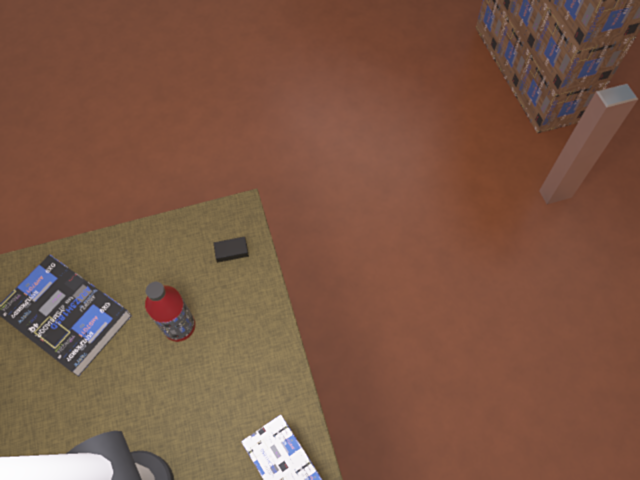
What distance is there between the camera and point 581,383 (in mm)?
1769

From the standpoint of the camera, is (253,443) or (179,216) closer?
(253,443)

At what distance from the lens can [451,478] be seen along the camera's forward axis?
165.3 centimetres

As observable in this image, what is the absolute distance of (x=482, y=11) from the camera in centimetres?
235.9

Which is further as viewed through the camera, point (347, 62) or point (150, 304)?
point (347, 62)

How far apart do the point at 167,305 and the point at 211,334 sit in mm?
153

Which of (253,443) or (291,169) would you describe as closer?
(253,443)

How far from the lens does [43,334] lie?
3.635 feet

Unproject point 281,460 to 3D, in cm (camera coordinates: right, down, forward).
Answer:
(-6.2, 35.7, 96.0)

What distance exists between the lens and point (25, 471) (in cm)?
67.8

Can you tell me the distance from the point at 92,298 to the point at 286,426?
45.7 cm

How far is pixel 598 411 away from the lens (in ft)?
5.678

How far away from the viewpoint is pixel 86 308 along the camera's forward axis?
113.1 cm

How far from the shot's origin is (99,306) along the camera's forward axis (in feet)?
3.714

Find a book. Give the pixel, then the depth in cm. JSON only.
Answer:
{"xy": [63, 314], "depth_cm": 112.6}

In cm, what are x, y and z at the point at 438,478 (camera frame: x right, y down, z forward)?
(33.1, 66.6, 165.4)

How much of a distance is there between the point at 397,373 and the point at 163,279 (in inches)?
34.60

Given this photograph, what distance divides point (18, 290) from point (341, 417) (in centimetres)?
97.1
